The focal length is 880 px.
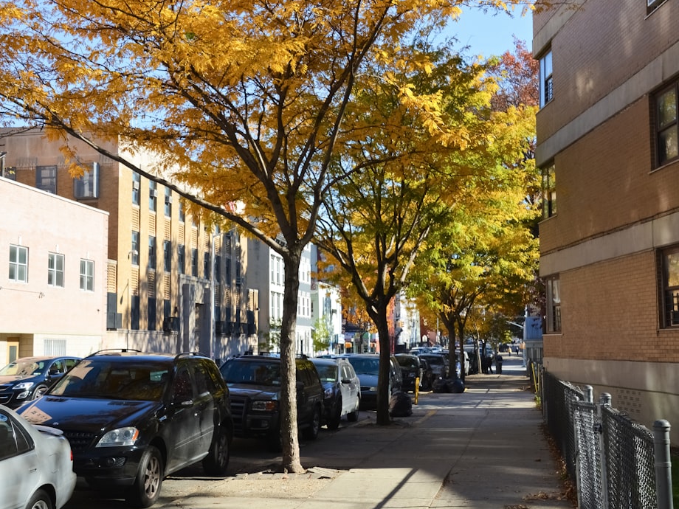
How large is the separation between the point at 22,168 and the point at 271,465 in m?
38.5

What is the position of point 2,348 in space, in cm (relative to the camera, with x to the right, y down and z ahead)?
(-1336, 373, 3460)

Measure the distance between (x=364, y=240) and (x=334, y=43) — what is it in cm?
1136

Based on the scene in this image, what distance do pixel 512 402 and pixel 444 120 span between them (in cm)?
1490

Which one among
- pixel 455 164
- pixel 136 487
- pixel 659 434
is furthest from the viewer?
pixel 455 164

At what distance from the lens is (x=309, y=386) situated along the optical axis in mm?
18177

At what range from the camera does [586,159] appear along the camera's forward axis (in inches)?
764

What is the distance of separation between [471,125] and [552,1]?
470cm

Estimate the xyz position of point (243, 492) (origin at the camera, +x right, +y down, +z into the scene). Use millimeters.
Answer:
(-1218, 3009, 11102)

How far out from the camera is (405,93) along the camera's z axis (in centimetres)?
1265

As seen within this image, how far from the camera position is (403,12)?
12.4 meters

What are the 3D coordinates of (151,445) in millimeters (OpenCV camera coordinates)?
(-2228, 2262, 10391)

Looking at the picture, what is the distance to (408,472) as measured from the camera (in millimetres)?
12914

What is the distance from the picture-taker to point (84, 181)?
45.8 m

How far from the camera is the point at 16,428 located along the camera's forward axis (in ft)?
25.1

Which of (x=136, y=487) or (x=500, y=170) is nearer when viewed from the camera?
(x=136, y=487)

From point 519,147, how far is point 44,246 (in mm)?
23295

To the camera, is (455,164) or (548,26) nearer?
(455,164)

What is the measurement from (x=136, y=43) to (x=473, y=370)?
178 ft

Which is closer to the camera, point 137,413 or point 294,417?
point 137,413

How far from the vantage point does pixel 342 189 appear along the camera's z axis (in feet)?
66.0

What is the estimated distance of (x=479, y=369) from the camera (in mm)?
66270

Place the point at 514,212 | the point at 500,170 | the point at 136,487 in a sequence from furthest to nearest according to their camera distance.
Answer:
the point at 514,212, the point at 500,170, the point at 136,487
